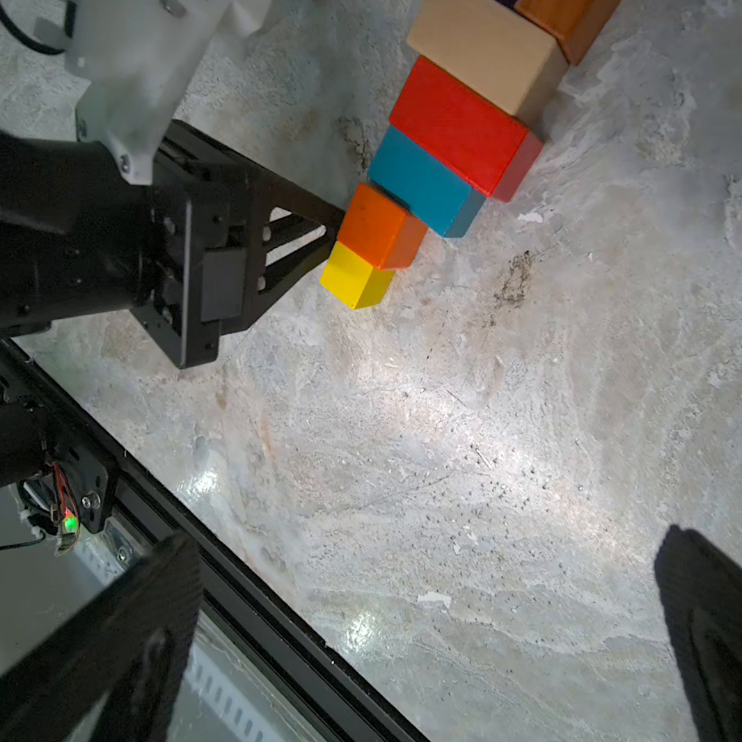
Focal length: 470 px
Jaw opening for the brown-orange block at column 379, row 232?
[a] 0.038 m [b] 0.020 m [c] 0.010 m [d] 0.005 m
a
How long is the beige block at column 481, row 40?
[a] 0.126 m [b] 0.064 m [c] 0.247 m [d] 0.484 m
b
Guess how far the beige block at column 481, row 40 is from the lens.
[a] 0.189 m [b] 0.133 m
a
Along the viewing direction, how far away is the brown-orange block at column 379, row 232?
[a] 0.374 m [b] 0.076 m [c] 0.129 m [d] 0.220 m
d
